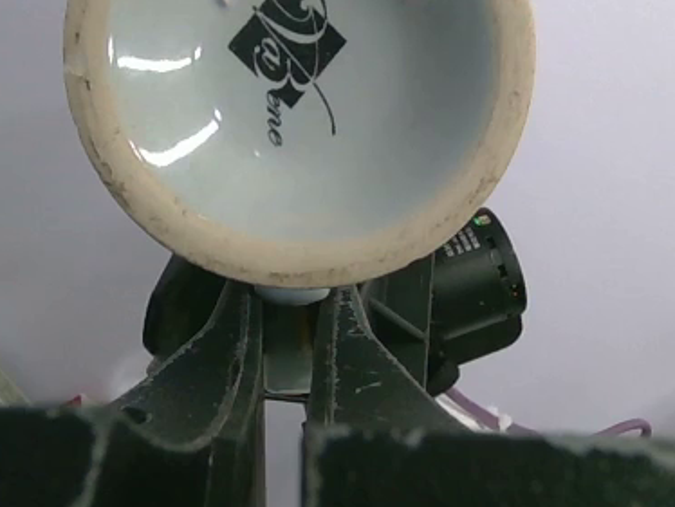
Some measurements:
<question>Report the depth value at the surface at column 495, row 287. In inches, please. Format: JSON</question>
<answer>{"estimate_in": 12.9}</answer>
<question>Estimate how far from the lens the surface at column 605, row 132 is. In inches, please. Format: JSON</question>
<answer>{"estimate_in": 30.4}</answer>
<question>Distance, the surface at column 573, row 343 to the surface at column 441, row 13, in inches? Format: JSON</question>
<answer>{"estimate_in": 31.0}</answer>
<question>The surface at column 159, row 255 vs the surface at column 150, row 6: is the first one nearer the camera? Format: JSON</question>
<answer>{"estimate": false}</answer>
